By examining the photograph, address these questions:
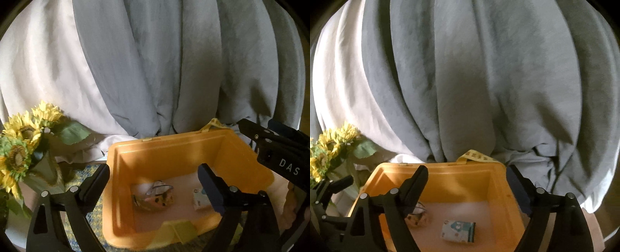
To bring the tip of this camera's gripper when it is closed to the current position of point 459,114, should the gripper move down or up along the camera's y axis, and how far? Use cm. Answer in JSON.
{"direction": "up", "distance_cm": 7.3}

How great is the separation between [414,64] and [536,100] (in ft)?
0.83

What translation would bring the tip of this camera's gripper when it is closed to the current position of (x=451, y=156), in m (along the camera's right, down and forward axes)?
(-0.044, 0.023, 0.176)

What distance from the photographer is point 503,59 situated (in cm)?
20.3

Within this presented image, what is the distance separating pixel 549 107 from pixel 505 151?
0.20 m

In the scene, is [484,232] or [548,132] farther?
[548,132]

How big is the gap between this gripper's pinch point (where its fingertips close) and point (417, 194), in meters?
0.07

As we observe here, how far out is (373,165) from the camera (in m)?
0.39

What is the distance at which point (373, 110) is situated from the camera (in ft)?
1.00

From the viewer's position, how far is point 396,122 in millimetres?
265

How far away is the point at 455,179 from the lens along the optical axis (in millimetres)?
239

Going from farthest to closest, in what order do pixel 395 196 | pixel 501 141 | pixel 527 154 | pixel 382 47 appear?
1. pixel 501 141
2. pixel 527 154
3. pixel 382 47
4. pixel 395 196

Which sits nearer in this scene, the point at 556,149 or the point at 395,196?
the point at 395,196

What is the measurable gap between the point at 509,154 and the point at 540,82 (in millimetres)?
234

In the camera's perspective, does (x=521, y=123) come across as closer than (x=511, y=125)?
Yes

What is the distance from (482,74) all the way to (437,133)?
172 millimetres

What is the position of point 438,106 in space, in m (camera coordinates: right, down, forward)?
(-0.061, -0.056, 0.241)

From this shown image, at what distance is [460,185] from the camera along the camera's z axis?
246 mm

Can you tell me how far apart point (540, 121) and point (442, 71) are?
0.23 meters

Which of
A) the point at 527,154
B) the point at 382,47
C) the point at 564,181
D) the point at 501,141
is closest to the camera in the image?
the point at 382,47

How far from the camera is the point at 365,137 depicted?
11.78 inches

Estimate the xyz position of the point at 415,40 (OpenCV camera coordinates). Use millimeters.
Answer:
(-111, -196, 179)

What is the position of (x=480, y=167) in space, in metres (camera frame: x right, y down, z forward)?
(0.027, 0.069, 0.232)

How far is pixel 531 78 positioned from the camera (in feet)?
0.55

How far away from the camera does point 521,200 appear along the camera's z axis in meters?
0.07

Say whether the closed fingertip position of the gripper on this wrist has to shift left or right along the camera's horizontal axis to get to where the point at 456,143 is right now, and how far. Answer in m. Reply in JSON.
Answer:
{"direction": "left", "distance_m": 0.026}

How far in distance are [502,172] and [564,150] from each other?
166mm
